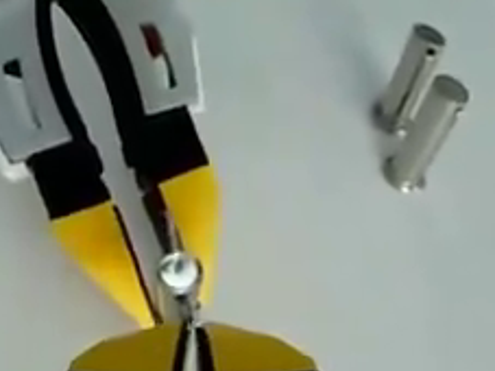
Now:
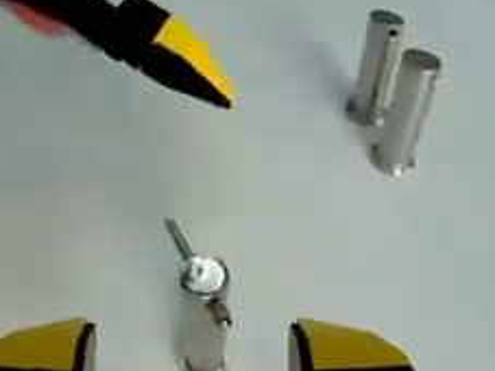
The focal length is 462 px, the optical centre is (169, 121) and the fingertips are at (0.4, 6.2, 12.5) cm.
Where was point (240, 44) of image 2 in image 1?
[286, 20]
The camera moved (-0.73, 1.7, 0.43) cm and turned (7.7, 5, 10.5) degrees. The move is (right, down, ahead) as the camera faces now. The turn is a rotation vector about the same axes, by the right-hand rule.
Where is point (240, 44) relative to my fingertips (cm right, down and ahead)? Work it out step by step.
Same point in image 1: (286, 20)
Lens distortion: too large to triangulate
Depth by eye ≈ 33.4 cm
Right of the camera ≈ 5.3 cm
Down from the camera ≈ -5.6 cm
Offset = (right, down, depth) - fingertips = (5.3, -5.6, 33.4) - (0.4, 6.2, 12.5) = (4.9, -11.8, 20.9) cm
If I closed now, would that point be between the fingertips? no
